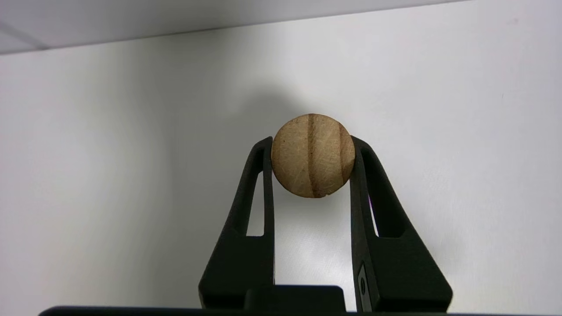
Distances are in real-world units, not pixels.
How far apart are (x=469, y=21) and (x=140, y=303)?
0.281m

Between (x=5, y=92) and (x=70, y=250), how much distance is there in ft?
0.366

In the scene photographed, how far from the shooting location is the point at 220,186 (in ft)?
0.585

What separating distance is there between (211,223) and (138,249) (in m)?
0.049

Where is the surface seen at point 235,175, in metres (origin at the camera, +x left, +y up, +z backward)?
(0.029, -0.008, -0.179)

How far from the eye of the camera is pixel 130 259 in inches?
6.98

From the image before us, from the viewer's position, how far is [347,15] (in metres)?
0.189

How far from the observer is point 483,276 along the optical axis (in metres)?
0.179

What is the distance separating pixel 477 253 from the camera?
180mm

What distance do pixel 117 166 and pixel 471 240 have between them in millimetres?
231

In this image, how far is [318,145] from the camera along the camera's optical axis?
11.8 cm

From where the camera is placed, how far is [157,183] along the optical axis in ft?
0.592

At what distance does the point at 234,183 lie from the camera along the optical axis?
0.178 meters

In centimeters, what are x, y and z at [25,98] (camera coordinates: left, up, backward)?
(16.8, 4.2, -18.5)

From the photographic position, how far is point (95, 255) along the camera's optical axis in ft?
0.583

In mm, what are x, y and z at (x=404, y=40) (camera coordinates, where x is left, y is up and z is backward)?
(-80, 81, -189)

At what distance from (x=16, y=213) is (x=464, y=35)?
31.3 cm

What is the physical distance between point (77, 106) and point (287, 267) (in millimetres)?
171
